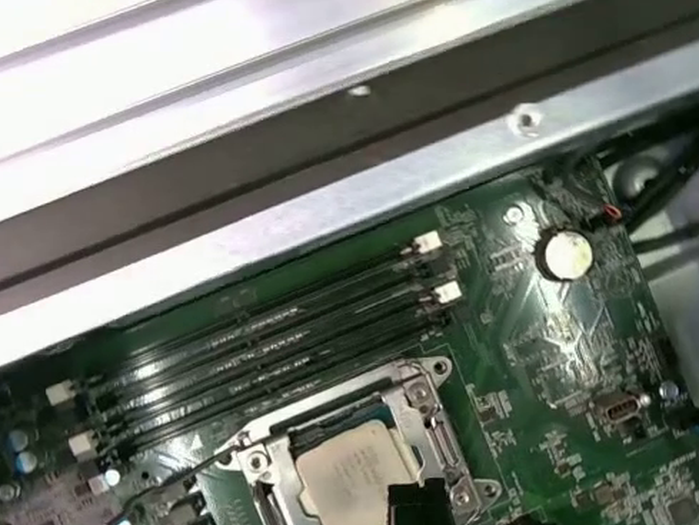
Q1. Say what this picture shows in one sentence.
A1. It shows a computer motherboard with a processor in its socket, next to some metal bars or rails.

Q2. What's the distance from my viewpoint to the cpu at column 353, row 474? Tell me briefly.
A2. About 0.22 m from the camera.

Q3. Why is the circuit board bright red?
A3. It isn't red; it's green.

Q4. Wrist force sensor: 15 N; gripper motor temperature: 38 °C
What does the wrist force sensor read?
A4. 15 N

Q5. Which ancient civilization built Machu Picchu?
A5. The Inca built Machu Picchu in the 15th century.

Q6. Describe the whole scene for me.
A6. A green circuit board lies at an angle under long, shiny metal bars that cross the upper part of the view. A processor sits in a metal-framed socket near the bottom, with a row of long dark memory slots beside it. A round silver battery is on the right, and a dark block-like shape pokes in at the bottom edge.

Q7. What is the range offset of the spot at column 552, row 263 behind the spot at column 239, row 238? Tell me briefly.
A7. Roughly 0.15 m farther from the camera.

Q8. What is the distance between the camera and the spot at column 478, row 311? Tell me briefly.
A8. The spot at column 478, row 311 sits about 0.23 m away.

